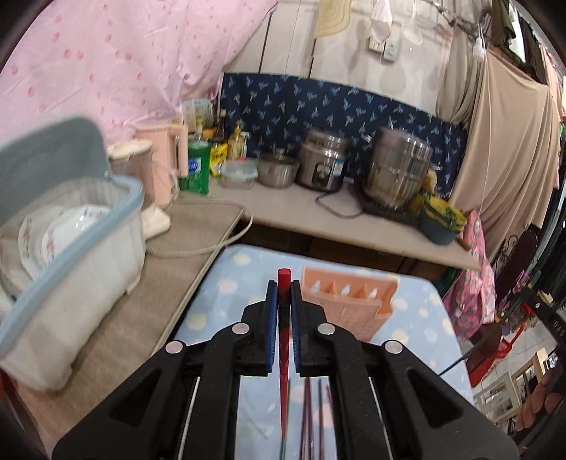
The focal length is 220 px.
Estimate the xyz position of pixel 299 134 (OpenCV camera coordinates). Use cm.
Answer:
(8.3, -51.2, 110.0)

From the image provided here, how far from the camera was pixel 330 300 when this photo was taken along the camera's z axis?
31.8 centimetres

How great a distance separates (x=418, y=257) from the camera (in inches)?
27.02

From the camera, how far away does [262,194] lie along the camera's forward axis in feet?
2.77

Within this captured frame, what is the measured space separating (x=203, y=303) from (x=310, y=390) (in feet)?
0.92

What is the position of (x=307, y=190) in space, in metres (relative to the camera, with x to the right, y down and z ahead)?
(0.105, -0.177, 0.965)

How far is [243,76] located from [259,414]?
132.8 cm

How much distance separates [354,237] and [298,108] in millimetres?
749

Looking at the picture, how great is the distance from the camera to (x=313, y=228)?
0.70 metres

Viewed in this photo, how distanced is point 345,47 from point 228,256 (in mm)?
1230

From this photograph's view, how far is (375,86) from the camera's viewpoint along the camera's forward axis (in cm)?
96.1

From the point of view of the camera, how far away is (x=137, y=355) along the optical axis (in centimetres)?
23.8

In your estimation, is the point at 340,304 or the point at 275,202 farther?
the point at 275,202

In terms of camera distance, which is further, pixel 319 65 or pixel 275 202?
pixel 319 65

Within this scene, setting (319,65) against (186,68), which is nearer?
(186,68)

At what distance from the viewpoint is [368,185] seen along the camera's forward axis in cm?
88.7

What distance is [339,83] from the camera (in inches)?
35.48

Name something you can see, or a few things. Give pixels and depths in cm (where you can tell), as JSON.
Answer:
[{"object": "red chopstick", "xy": [283, 340]}, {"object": "table", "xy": [219, 283], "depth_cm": 48.2}]
